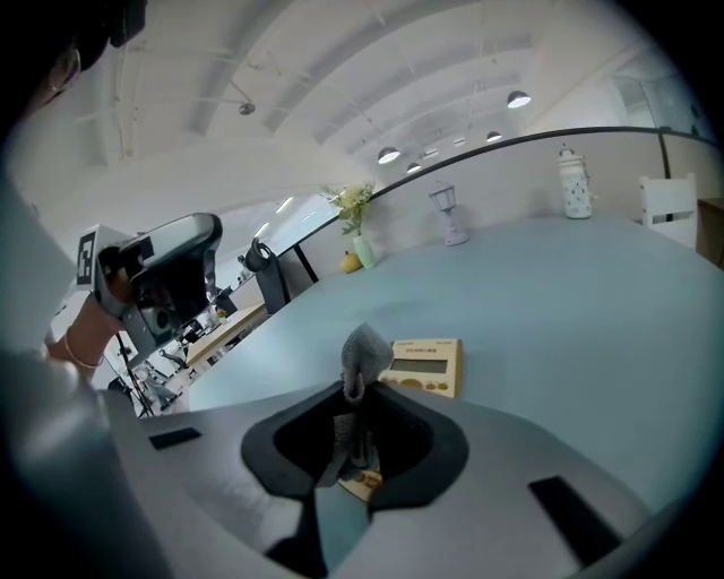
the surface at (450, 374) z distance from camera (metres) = 0.13
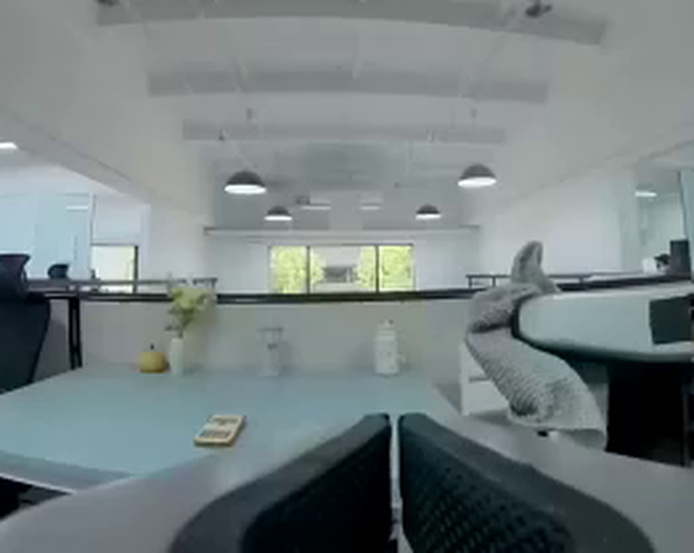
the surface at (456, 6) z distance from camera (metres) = 3.40
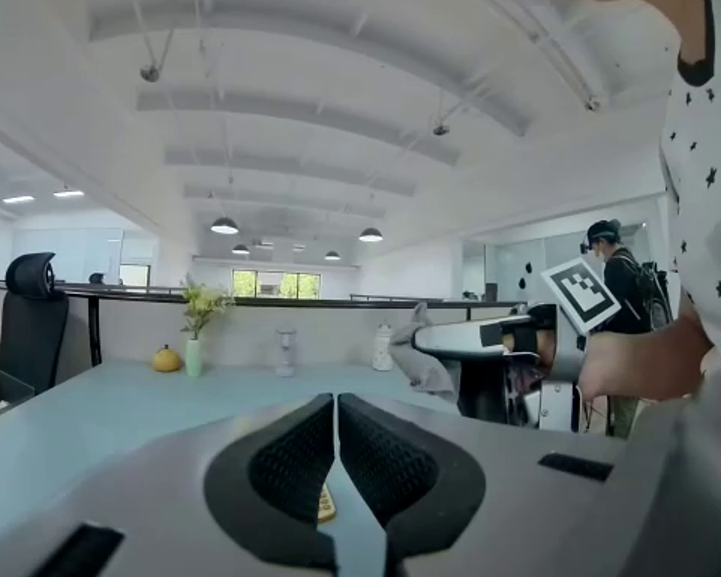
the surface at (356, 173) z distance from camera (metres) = 4.58
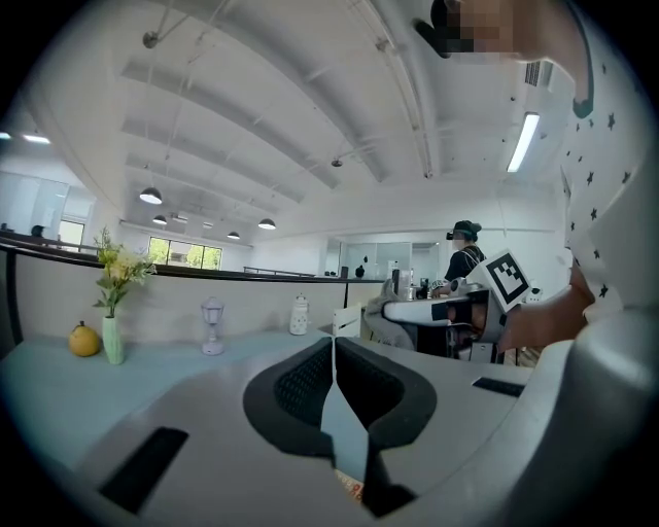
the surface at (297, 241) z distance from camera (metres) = 5.06
